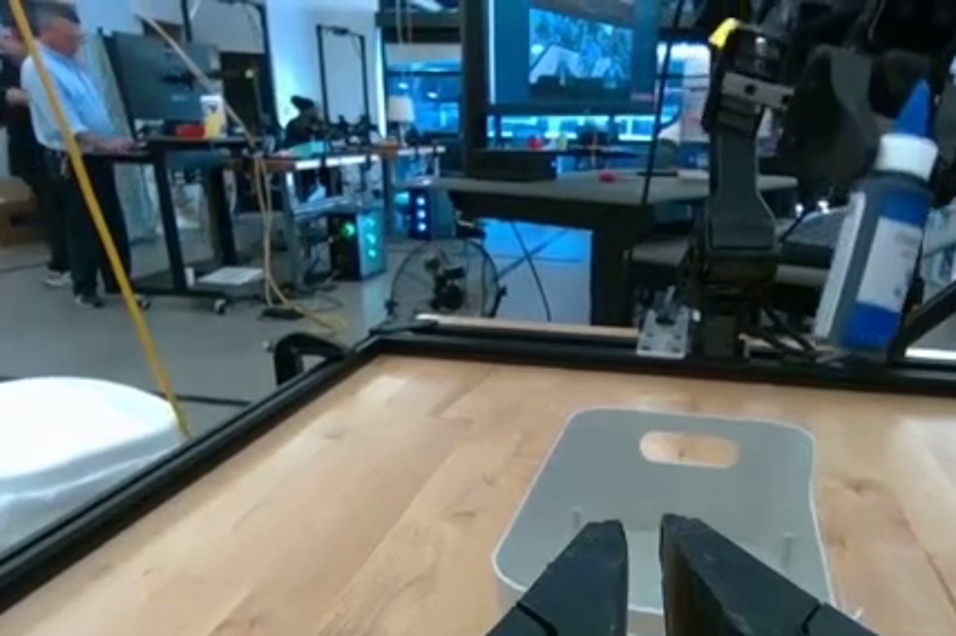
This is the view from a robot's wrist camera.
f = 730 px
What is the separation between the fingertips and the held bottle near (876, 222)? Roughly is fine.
10 in

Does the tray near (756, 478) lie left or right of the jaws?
Right

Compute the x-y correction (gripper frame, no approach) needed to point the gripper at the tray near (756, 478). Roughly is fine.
Right by 4 in, down by 5 in

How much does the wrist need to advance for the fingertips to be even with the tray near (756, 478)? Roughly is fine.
11 in

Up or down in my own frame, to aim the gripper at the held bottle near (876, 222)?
Up

